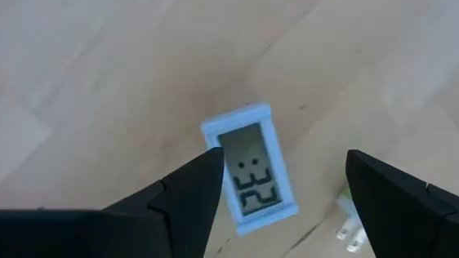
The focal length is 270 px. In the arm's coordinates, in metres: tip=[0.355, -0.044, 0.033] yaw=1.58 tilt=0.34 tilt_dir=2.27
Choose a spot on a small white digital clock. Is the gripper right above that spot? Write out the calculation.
Small white digital clock: at (239, 131)
Where the gripper would land: (263, 143)
Error right in the image ≈ -0.013 m
Error up in the image ≈ 0.007 m
Image right, in the arm's axes = (cos(yaw), sin(yaw)) = (cos(1.58), sin(1.58)) = (-0.009, 1.000)
Image up, in the arm's axes = (-sin(yaw), cos(yaw)) = (-1.000, -0.009)
Move = error right × image right + error up × image up = -0.013 × (-0.009, 1.000) + 0.007 × (-1.000, -0.009) = (-0.007, -0.013) m
Target = tip + move = (0.355, -0.044) + (-0.007, -0.013) = (0.348, -0.057) m
Distance to move = √((-0.007)² + (-0.013)²) = 0.015 m
Lined up (within 0.02 m)? 0.015 < 0.02, so yes
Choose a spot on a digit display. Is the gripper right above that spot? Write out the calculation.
Digit display: at (247, 159)
Where the gripper would land: (263, 143)
Error right in the image ≈ -0.009 m
Error up in the image ≈ -0.009 m
Image right, in the arm's axes = (cos(yaw), sin(yaw)) = (cos(1.58), sin(1.58)) = (-0.009, 1.000)
Image up, in the arm's axes = (-sin(yaw), cos(yaw)) = (-1.000, -0.009)
Move = error right × image right + error up × image up = -0.009 × (-0.009, 1.000) + (-0.009) × (-1.000, -0.009) = (0.009, -0.009) m
Target = tip + move = (0.355, -0.044) + (0.009, -0.009) = (0.364, -0.053) m
Distance to move = √(0.009² + (-0.009)²) = 0.013 m
Lined up (within 0.02 m)? 0.013 < 0.02, so yes
